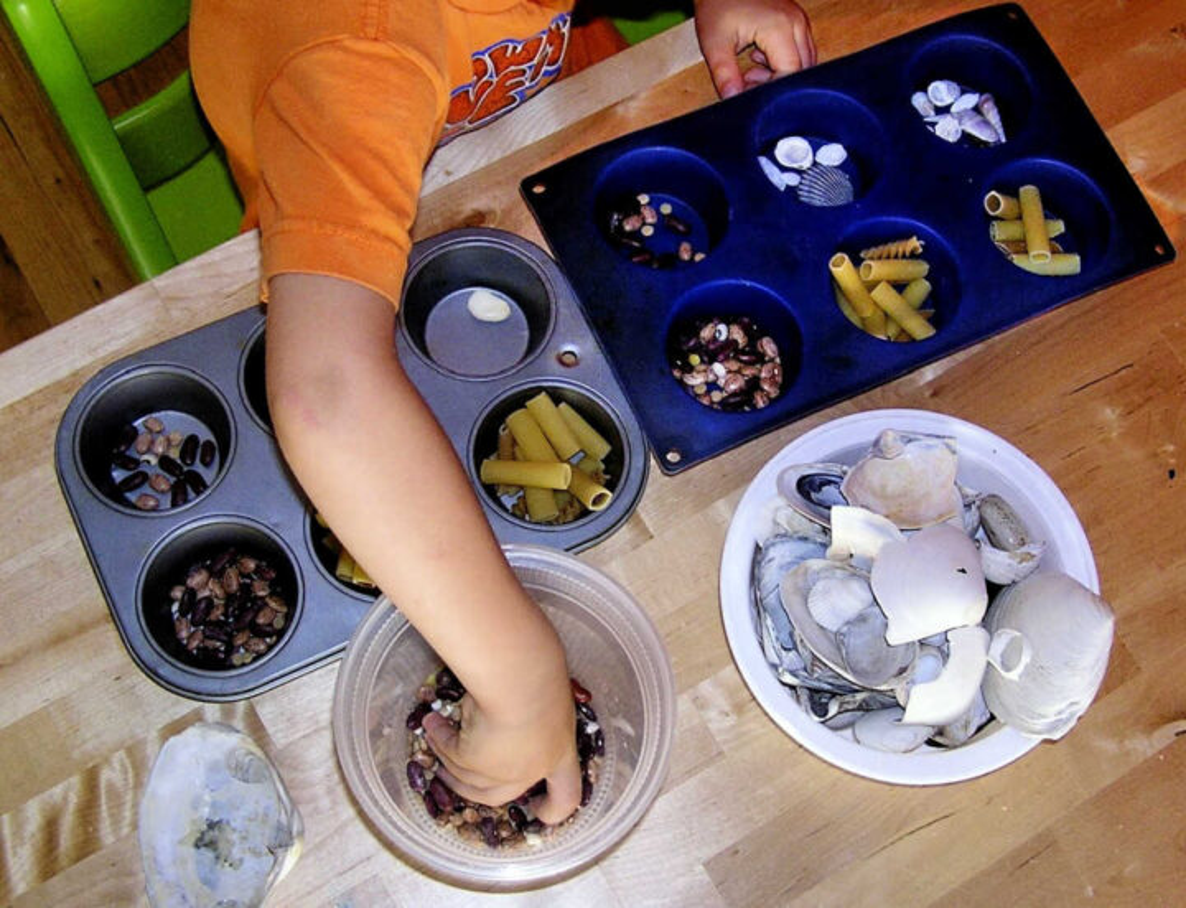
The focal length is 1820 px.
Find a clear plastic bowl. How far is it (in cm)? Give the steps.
Position in the image: (593, 661)
Edges: (346, 783), (669, 668)
Size in pixels = √((669 − 346)² + (783 − 668)²) = 343 px
Physical size ≈ 15.2 cm
Depth = focal length × physical size ÷ size in pixels = 1820 × 15.2 ÷ 343 = 80.7 cm
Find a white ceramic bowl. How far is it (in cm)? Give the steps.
Position in the image: (974, 473)
Edges: (816, 753), (971, 424)
Size in pixels = √((971 − 816)² + (753 − 424)²) = 364 px
Physical size ≈ 16.6 cm
Depth = focal length × physical size ÷ size in pixels = 1820 × 16.6 ÷ 364 = 83.0 cm
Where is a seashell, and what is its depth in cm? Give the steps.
Position in the image: (1046, 653)
Edges: (1031, 735), (1061, 574)
Size in pixels = √((1061 − 1031)² + (735 − 574)²) = 164 px
Physical size ≈ 7.0 cm
Depth = focal length × physical size ÷ size in pixels = 1820 × 7.0 ÷ 164 = 77.7 cm
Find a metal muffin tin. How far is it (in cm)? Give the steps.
Position in the image: (267, 486)
Edges: (89, 556), (588, 333)
Size in pixels = √((588 − 89)² + (556 − 333)²) = 547 px
Physical size ≈ 26.3 cm
Depth = focal length × physical size ÷ size in pixels = 1820 × 26.3 ÷ 547 = 87.5 cm
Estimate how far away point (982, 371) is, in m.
0.910
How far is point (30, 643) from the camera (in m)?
0.833
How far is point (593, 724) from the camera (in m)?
0.835
